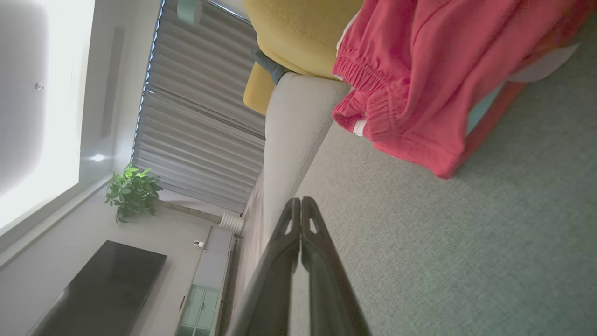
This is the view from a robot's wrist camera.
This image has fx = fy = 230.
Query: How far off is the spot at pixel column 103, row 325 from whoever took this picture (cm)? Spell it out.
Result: Two hundred two centimetres
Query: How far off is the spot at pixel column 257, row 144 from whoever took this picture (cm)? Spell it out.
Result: Three hundred ninety-five centimetres
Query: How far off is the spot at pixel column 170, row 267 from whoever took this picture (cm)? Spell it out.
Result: Two hundred ninety centimetres
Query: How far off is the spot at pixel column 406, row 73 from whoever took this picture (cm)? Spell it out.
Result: Fourteen centimetres
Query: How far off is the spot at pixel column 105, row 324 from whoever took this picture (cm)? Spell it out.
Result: Two hundred four centimetres
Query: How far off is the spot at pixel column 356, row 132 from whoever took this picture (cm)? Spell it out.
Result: Twenty-two centimetres
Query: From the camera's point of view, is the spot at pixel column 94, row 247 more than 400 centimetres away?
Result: No
